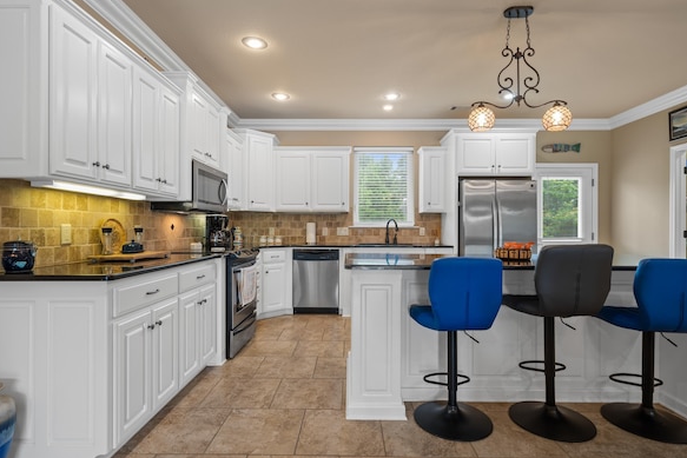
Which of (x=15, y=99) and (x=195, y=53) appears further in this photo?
(x=195, y=53)

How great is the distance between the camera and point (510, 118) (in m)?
5.28

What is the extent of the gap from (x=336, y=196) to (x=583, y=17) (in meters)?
3.41

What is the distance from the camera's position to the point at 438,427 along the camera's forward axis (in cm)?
219

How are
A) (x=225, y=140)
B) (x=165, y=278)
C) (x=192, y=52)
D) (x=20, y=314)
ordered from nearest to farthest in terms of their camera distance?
(x=20, y=314) < (x=165, y=278) < (x=192, y=52) < (x=225, y=140)

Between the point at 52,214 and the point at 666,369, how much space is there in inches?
157

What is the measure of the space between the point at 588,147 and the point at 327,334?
466 centimetres

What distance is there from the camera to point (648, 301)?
206cm

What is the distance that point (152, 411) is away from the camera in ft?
7.32

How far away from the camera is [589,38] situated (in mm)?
3036

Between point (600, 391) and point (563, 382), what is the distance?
0.24m

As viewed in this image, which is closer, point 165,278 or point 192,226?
point 165,278

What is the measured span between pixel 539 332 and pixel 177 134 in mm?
3143

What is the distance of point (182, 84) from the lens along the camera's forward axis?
124 inches

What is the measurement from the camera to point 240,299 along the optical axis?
3541mm

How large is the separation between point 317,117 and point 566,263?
4.11 metres

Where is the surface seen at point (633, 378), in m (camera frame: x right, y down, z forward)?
(1.96, 1.01, 2.54)

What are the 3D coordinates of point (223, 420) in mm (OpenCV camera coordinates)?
(-741, 1185, 2338)

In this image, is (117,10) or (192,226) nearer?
(117,10)

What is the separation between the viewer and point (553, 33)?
9.72 feet

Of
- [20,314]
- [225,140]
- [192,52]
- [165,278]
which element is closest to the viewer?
[20,314]

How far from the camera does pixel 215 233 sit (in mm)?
4158

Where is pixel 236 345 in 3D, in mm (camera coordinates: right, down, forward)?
(-985, 1071, 3470)
